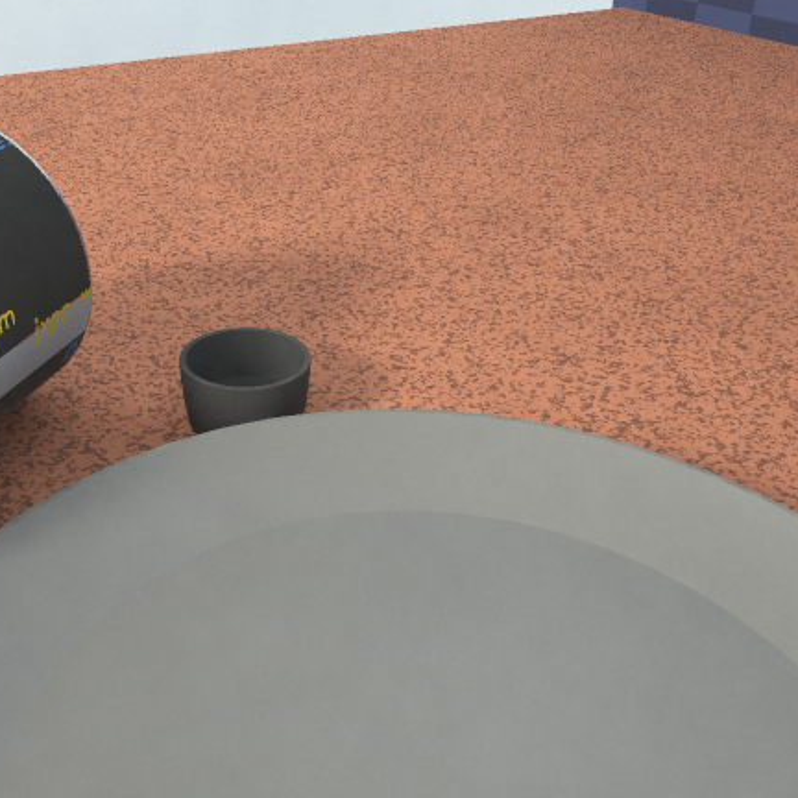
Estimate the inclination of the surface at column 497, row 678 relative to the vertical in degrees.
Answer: 90°
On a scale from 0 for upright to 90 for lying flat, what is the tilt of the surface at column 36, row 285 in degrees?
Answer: 12°
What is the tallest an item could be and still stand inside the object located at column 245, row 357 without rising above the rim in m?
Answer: 0.013 metres
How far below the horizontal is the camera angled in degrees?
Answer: 31°
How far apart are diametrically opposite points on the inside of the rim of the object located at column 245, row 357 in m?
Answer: 0.029 metres
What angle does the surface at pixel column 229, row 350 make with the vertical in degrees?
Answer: 4°
